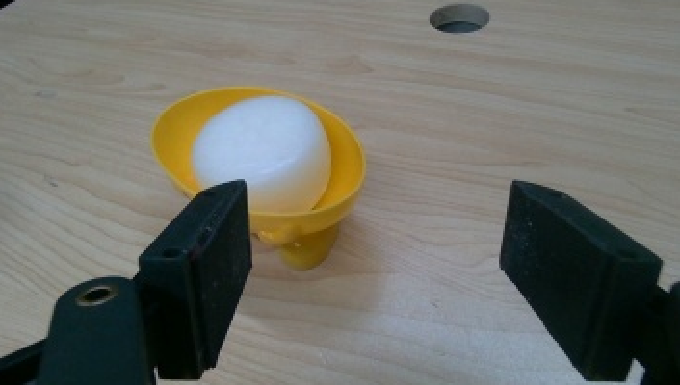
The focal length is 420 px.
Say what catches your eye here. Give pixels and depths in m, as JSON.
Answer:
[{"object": "bowl", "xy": [340, 170], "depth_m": 0.204}]

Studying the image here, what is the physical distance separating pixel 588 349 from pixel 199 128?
0.711 ft

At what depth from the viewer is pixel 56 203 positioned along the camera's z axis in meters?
0.28

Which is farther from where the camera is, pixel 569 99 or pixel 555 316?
pixel 569 99

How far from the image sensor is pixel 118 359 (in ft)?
0.17

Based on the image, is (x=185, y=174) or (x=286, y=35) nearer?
(x=185, y=174)

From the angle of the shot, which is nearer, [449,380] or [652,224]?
[449,380]

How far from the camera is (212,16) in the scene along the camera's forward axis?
42.3cm

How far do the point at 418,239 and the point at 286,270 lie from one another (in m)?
0.07

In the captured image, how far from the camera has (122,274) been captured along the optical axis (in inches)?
9.22

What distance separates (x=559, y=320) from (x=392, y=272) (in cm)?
13.3

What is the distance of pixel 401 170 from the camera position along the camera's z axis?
0.26 m

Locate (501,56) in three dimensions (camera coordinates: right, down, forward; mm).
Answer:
(122, -103, 315)

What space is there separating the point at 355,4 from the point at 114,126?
24.0 centimetres

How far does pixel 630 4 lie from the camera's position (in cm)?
33.6

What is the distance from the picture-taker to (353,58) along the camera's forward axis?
1.117 feet

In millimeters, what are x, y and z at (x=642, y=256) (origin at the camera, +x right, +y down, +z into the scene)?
(49, 11, 68)

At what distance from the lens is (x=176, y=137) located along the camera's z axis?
0.753ft
